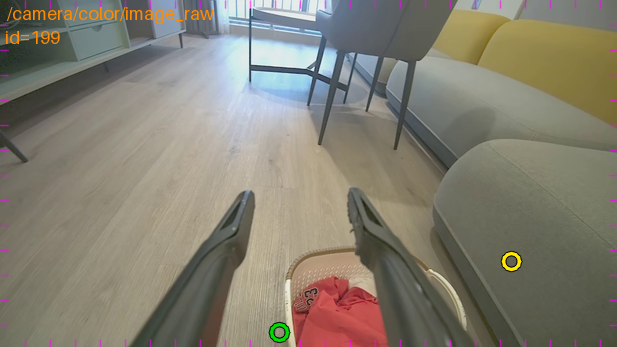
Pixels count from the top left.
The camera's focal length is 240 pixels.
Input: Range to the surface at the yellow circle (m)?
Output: About 0.440 m
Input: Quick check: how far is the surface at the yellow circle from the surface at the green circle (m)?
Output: About 0.481 m
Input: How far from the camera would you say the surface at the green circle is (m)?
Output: About 0.470 m
